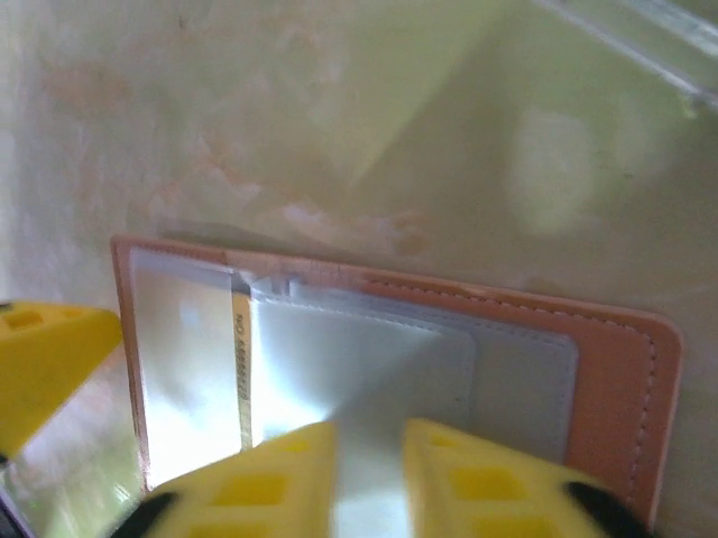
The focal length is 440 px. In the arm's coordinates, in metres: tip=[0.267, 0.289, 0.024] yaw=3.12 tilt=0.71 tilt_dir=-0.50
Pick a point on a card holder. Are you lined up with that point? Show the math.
Card holder: at (628, 371)
Where the gripper would land if lowered straight down: (390, 426)
Error right in the picture ≈ 0.046 m
Error up in the picture ≈ 0.021 m
Picture right, in the arm's axes = (cos(yaw), sin(yaw)) = (cos(3.12), sin(3.12)) = (-1.000, 0.022)
Picture up, in the arm's axes = (-sin(yaw), cos(yaw)) = (-0.022, -1.000)
Move = error right × picture right + error up × picture up = 0.046 × (-1.000, 0.022) + 0.021 × (-0.022, -1.000) = (-0.046, -0.020) m
Target = tip + move = (0.267, 0.289) + (-0.046, -0.020) = (0.221, 0.269) m
Length of the move = √((-0.046)² + (-0.020)²) = 0.050 m
Lined up (within 0.02 m)? 0.050 ≥ 0.02, so no
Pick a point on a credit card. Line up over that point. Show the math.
Credit card: at (241, 371)
Where the gripper would land if lowered straight down: (390, 426)
Error right in the picture ≈ -0.048 m
Error up in the picture ≈ 0.004 m
Picture right, in the arm's axes = (cos(yaw), sin(yaw)) = (cos(3.12), sin(3.12)) = (-1.000, 0.022)
Picture up, in the arm's axes = (-sin(yaw), cos(yaw)) = (-0.022, -1.000)
Move = error right × picture right + error up × picture up = -0.048 × (-1.000, 0.022) + 0.004 × (-0.022, -1.000) = (0.048, -0.005) m
Target = tip + move = (0.267, 0.289) + (0.048, -0.005) = (0.315, 0.284) m
Length of the move = √(0.048² + (-0.005)²) = 0.048 m
Already lined up (within 0.02 m)? 0.048 ≥ 0.02, so no
